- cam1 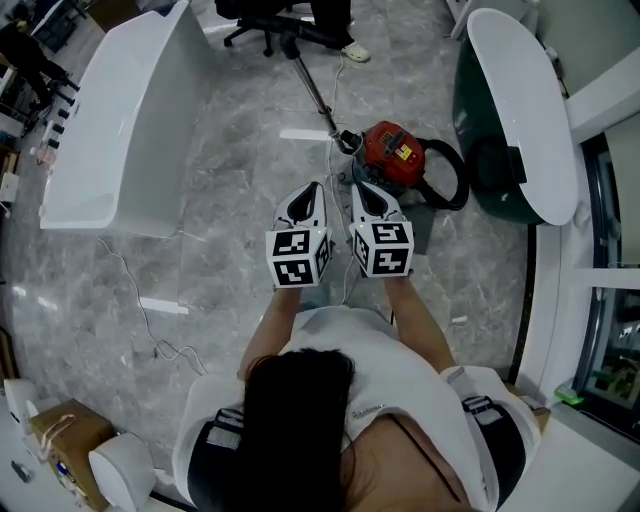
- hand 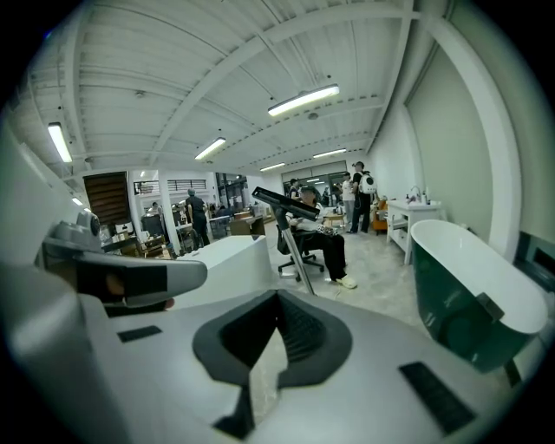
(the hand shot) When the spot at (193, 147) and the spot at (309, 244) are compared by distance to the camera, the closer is the spot at (309, 244).
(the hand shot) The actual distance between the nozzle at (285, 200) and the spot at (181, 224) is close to fifteen feet.
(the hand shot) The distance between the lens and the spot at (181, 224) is twelve feet.
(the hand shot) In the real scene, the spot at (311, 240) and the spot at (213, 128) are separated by ten feet, point to point.
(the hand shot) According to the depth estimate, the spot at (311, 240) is five feet from the camera.
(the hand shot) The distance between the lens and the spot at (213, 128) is eight feet.
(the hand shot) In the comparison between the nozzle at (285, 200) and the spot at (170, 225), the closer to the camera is the nozzle at (285, 200).
